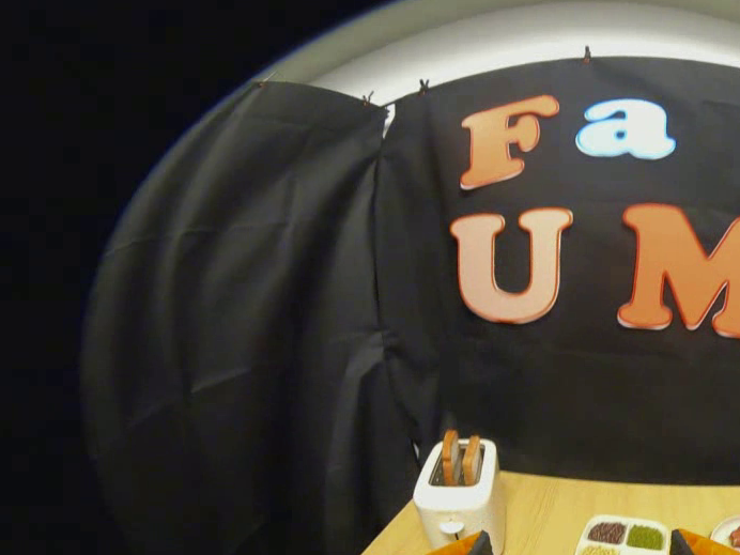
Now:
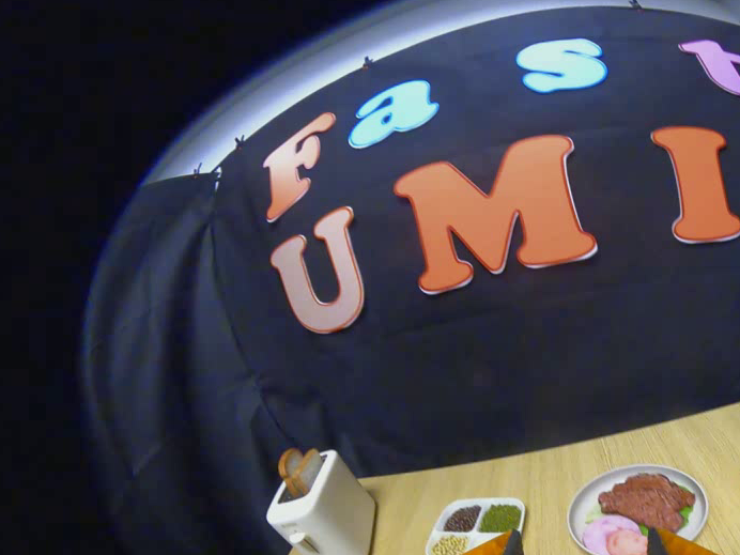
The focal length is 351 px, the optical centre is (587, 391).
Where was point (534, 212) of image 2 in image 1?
[739, 287]
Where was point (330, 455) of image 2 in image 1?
[487, 445]
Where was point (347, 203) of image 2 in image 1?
[567, 206]
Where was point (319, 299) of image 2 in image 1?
[498, 286]
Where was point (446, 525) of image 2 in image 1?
[591, 535]
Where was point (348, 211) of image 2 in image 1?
[567, 215]
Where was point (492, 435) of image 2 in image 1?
[619, 461]
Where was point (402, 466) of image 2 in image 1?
[509, 465]
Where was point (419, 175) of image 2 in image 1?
[651, 212]
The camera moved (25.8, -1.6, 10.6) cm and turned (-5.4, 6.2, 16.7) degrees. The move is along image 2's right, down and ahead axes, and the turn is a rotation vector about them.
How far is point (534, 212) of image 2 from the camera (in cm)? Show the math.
In image 1: (739, 287)
Lens distortion: too large to triangulate
Depth by eye ≈ 56.4 cm
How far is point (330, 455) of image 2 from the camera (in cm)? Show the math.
In image 1: (487, 445)
Lens distortion: too large to triangulate
Depth by eye ≈ 52.1 cm
